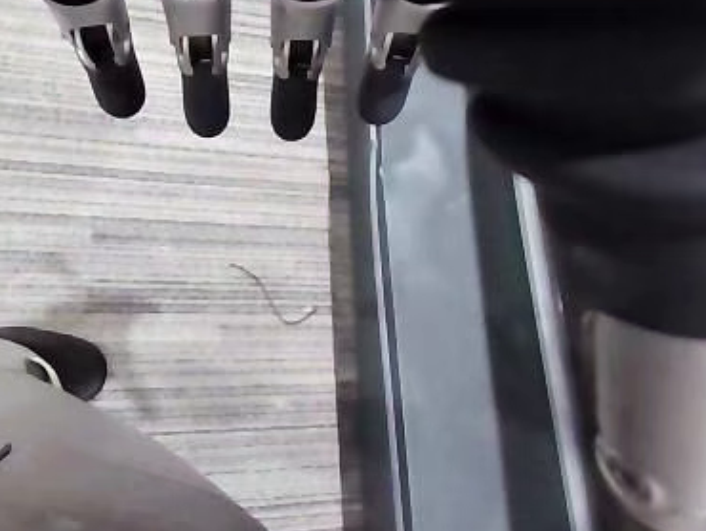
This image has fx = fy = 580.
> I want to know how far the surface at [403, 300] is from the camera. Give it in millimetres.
It's roughly 526 millimetres from the lens.
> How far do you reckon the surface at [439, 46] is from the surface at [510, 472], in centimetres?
50.6 centimetres
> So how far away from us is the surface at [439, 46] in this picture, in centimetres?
Approximately 7.4 centimetres.
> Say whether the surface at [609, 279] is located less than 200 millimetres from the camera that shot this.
yes
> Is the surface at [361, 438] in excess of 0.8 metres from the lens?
no
